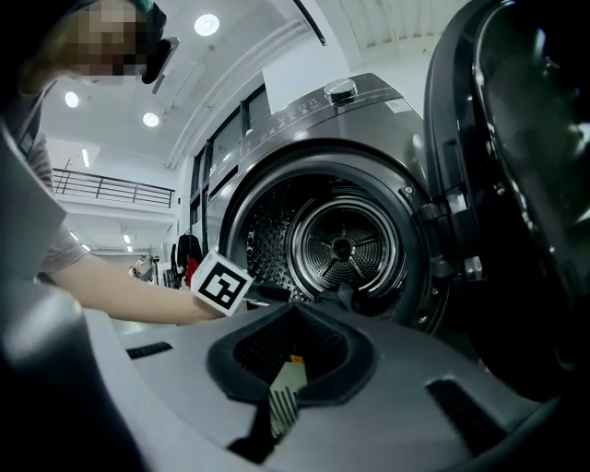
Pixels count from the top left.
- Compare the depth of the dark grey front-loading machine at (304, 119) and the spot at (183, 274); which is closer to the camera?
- The dark grey front-loading machine at (304, 119), I think.
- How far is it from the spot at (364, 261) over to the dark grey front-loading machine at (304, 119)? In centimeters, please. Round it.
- My estimate is 59 cm.
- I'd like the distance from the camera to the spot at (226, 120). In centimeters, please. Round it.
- About 306 cm.
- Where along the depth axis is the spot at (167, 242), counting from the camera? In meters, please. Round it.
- I'd say 3.58 m.
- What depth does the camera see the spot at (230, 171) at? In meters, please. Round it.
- Maybe 0.34 m.
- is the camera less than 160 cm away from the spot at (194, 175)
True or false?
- False.
